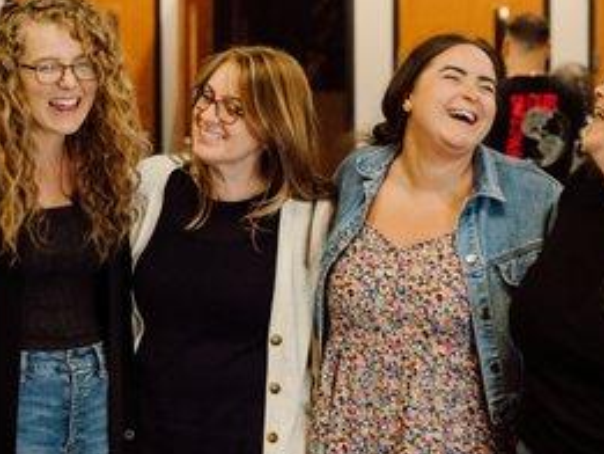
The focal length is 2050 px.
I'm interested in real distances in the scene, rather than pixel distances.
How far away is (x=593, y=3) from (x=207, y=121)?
9.51 meters

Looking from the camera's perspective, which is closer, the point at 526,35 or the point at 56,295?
the point at 56,295

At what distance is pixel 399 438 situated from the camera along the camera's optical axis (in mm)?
3674

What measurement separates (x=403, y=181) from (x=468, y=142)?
186 mm

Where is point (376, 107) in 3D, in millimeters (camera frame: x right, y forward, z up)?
(473, 13062, 761)

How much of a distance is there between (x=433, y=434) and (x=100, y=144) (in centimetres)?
84

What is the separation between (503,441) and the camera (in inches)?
145

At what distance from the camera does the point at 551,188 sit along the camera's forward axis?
12.4 feet

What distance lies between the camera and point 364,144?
3966mm

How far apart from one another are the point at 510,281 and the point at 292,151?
50 centimetres

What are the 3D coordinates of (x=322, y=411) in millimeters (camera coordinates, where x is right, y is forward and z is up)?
(38, 3754, -336)

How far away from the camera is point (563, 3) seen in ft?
42.8

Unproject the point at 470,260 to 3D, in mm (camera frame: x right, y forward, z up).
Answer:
(302, 3664, -60)

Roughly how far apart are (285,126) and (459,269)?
0.45m

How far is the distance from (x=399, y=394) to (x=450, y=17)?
9.57 m

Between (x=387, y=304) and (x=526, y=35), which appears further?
(x=526, y=35)

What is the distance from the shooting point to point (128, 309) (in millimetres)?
3817

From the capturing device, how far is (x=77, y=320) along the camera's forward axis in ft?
12.3

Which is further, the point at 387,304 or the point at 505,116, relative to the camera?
the point at 505,116

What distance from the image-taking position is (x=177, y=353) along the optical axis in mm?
3798

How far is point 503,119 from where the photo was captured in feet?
26.6
